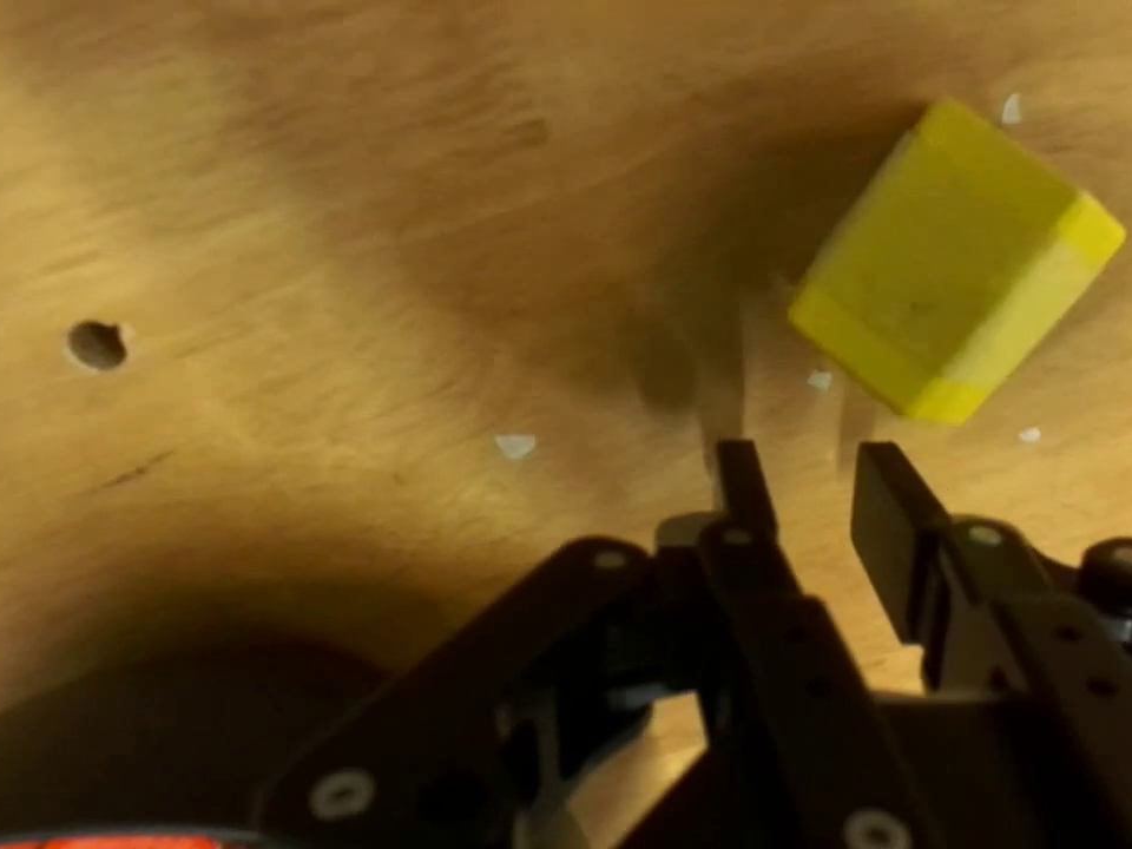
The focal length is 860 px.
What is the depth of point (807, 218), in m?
0.161
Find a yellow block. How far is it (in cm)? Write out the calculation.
Location: (971, 245)
Edges: (861, 385), (1037, 159)
Size in the image = √((1037 - 861)² + (385 - 159)²) = 286 px
Real size ≈ 4.3 cm
Distance = focal length · real size / size in the image = 860 · 4.3 / 286 = 12.9 cm
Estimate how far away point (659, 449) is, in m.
0.182
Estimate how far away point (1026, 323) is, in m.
0.138
